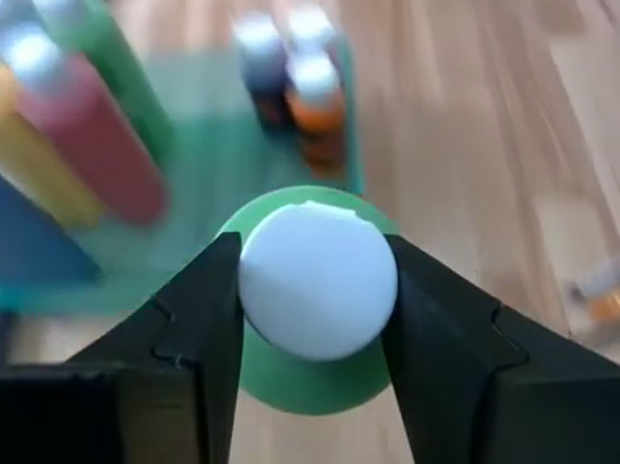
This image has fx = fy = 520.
In pixel coordinates where y counts downward from the top row, which of the green bottle near x=82, y=28 or the white cap near x=318, y=273 has the larger y value?
A: the green bottle
B: the white cap
=> B
If a sheet were pulled sideways across the picture so it covered the pink bottle near x=68, y=107 before the white cap near x=318, y=273, which side would it come from, right or left?
A: left
B: right
=> A
The arm nudges the yellow-orange bottle near x=314, y=92 directly toward the pink bottle near x=68, y=107. In which image direction does the yellow-orange bottle near x=314, y=92 move, left or right?
A: left
B: right
=> A
Turn the image a quarter turn anticlockwise: which of the pink bottle near x=68, y=107 or the white cap near x=318, y=273 is then nearer the left-hand edge?
A: the pink bottle
B: the white cap
=> A
To switch this shot from landscape to portrait, suppose you rotate it a quarter turn to the left, counterclockwise. Would the green bottle near x=82, y=28 then sit above or below the yellow-orange bottle near x=314, y=92?
A: above
B: below
=> B
Seen from the camera, does reaching the green bottle near x=82, y=28 from its right put the hand between the white cap near x=318, y=273 and the green bottle near x=82, y=28?
A: no
B: yes
=> B
